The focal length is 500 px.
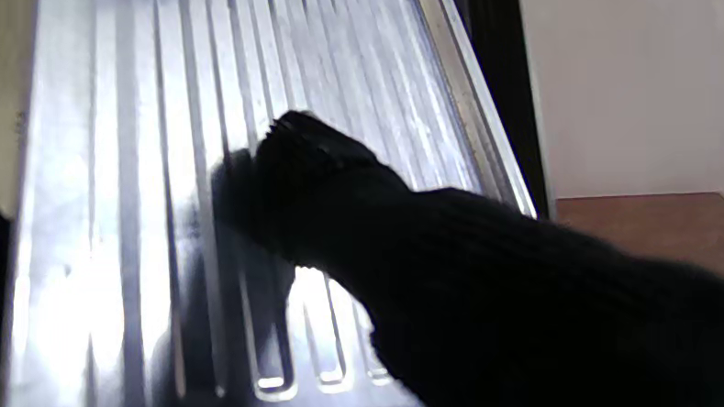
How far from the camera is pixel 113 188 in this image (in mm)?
87

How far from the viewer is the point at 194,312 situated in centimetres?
9.2

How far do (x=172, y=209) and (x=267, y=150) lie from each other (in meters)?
0.03

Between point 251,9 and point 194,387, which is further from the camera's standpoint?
point 251,9

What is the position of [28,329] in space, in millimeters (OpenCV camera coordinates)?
(-45, 17, 62)

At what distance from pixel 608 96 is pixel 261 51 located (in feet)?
1.53

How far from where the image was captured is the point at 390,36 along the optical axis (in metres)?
0.18

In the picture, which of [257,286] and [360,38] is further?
[360,38]

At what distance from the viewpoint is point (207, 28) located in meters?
0.12

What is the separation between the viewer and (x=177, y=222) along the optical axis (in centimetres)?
9.5

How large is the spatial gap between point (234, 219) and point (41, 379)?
51 millimetres

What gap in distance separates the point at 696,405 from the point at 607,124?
0.50 metres

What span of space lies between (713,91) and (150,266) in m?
0.55

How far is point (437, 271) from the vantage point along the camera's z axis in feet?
0.24

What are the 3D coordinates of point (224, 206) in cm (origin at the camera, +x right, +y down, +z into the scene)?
(-3.0, 0.1, 10.6)

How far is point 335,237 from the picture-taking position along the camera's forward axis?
0.285 feet

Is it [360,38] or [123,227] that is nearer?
[123,227]

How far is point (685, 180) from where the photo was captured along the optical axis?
0.49 meters

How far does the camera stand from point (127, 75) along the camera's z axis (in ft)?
0.32

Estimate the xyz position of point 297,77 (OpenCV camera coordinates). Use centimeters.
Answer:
(-1.9, -3.6, 14.0)

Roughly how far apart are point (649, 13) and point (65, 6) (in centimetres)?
55.9

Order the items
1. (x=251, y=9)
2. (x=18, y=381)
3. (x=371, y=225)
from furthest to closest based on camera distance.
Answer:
(x=251, y=9) > (x=371, y=225) > (x=18, y=381)

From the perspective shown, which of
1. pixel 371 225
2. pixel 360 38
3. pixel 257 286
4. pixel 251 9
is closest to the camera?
pixel 371 225
